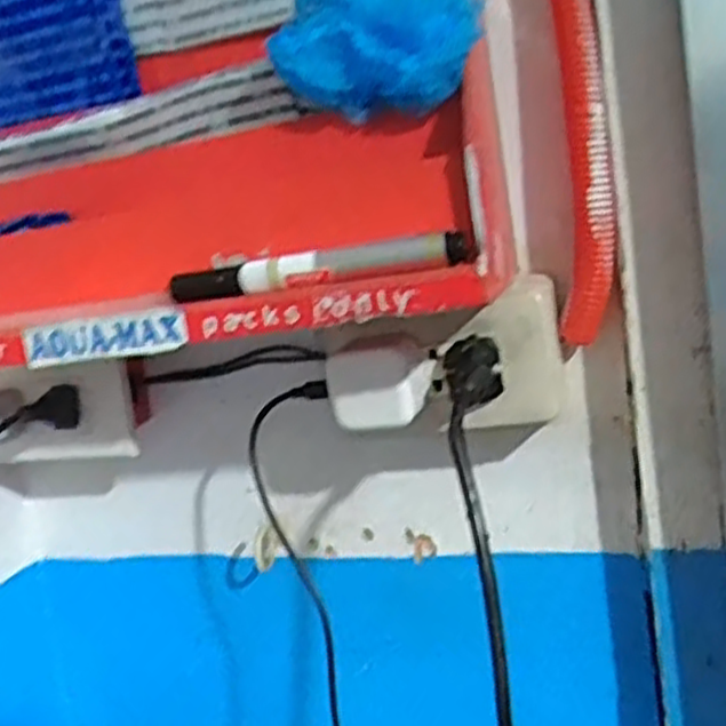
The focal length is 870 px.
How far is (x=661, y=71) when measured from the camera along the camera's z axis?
40.5 centimetres

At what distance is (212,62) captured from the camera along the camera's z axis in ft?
1.551

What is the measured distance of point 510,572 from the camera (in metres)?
0.529

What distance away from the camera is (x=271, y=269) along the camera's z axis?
389 mm

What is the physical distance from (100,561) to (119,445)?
12.7 cm

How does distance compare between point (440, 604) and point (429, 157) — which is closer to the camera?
point (429, 157)

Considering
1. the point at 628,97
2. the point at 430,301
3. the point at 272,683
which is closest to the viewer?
the point at 430,301

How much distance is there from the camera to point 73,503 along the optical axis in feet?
1.941

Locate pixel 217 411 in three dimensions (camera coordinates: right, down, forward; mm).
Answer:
(-93, 31, 552)

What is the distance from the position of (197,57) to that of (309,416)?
216mm

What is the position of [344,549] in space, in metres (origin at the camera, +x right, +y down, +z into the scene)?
(-0.012, 0.117, 0.547)

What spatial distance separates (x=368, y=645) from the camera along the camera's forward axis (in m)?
0.542

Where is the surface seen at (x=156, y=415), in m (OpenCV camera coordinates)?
(-0.136, 0.034, 0.563)

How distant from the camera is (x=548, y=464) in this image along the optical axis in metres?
0.502

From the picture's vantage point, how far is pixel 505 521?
1.703ft

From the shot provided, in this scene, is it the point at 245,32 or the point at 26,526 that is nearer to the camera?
the point at 245,32

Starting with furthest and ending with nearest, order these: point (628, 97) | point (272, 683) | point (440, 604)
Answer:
point (272, 683)
point (440, 604)
point (628, 97)

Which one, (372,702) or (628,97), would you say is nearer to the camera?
(628,97)

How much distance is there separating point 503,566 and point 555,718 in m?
0.099

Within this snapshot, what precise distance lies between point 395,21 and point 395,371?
16.5cm

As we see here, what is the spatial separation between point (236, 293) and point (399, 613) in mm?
240

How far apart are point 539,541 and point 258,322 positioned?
0.232m

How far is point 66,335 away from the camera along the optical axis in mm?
413
